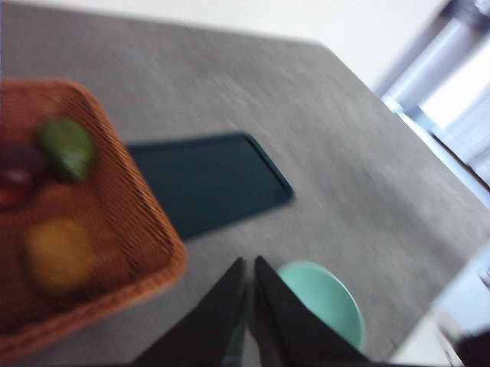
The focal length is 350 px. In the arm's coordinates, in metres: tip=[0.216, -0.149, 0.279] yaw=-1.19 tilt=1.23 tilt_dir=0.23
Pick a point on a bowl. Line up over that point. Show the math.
Bowl: pixel (326, 303)
Spot straight below the gripper: below the image
Gap right in the image ≈ 0.200 m
Gap up in the image ≈ 0.149 m
Image right, in the arm's axes = (cos(yaw), sin(yaw)) = (cos(-1.19), sin(-1.19)) = (0.372, -0.928)
Image up, in the arm's axes = (-sin(yaw), cos(yaw)) = (0.928, 0.372)
Move = gap right · image right + gap up · image up = 0.200 · (0.372, -0.928) + 0.149 · (0.928, 0.372) = (0.213, -0.130) m
Goal = tip + move = (0.216, -0.149) + (0.213, -0.130) = (0.429, -0.279) m
Distance to move = √(0.213² + (-0.130)²) = 0.250 m
Lined up to begin with (within 0.02 m)? 0.250 ≥ 0.02, so no
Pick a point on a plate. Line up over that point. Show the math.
Plate: pixel (207, 179)
Spot straight below the gripper: below the image
Gap right in the image ≈ 0.031 m
Gap up in the image ≈ 0.312 m
Image right, in the arm's axes = (cos(yaw), sin(yaw)) = (cos(-1.19), sin(-1.19)) = (0.372, -0.928)
Image up, in the arm's axes = (-sin(yaw), cos(yaw)) = (0.928, 0.372)
Move = gap right · image right + gap up · image up = 0.031 · (0.372, -0.928) + 0.312 · (0.928, 0.372) = (0.301, 0.087) m
Goal = tip + move = (0.216, -0.149) + (0.301, 0.087) = (0.517, -0.062) m
Distance to move = √(0.301² + 0.087²) = 0.313 m
Lined up to begin with (within 0.02 m)? 0.313 ≥ 0.02, so no
